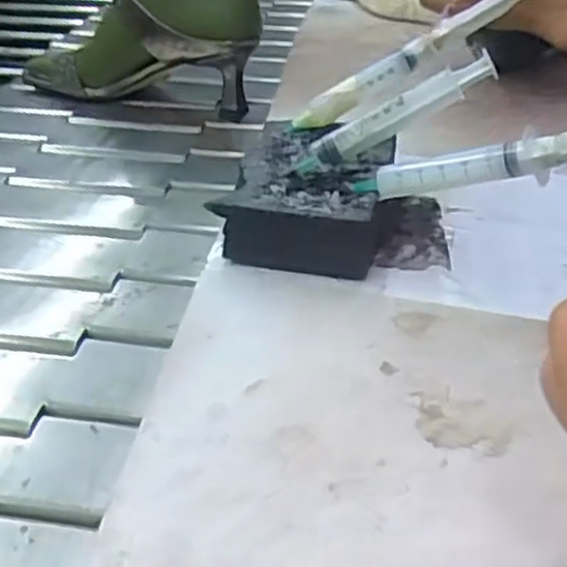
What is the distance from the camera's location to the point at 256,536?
265mm

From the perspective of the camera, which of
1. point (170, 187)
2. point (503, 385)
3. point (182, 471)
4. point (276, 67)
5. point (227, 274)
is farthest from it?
point (276, 67)

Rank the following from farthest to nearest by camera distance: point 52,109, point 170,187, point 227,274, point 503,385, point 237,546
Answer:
point 52,109 > point 170,187 > point 227,274 > point 503,385 > point 237,546

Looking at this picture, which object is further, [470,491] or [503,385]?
[503,385]

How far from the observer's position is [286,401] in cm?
32.2

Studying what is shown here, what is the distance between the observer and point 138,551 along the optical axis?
10.16 inches

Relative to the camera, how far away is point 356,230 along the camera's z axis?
15.13 inches

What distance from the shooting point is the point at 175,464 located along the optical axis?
0.958 ft

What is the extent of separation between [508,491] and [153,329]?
0.761ft

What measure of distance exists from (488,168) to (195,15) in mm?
450

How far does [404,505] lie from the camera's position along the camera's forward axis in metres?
0.279

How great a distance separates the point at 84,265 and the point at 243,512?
10.81 inches

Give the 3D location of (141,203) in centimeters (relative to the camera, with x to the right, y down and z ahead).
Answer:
(-10.6, -6.0, 58.8)

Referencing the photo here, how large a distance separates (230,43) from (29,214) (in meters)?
0.244

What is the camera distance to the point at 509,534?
0.271m

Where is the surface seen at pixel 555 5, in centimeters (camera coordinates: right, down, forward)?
(20.1, -20.6, 59.5)

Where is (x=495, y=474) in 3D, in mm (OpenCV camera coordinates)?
(78, 70, 293)

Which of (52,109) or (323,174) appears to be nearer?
(323,174)

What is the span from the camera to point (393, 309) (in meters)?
0.378

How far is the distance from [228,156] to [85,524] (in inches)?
14.97

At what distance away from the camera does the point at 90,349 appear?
0.435 meters

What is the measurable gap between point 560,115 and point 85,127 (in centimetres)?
40.2

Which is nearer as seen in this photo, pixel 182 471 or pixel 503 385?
pixel 182 471
